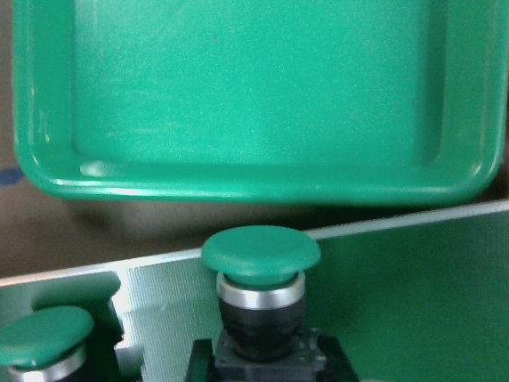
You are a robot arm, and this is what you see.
Q1. What's the left-right and up-down distance between where the gripper is pointing and the green button at [34, 342]? In cm, please. Digits only. Positive means right and up.
A1. [-8.8, 0.8]

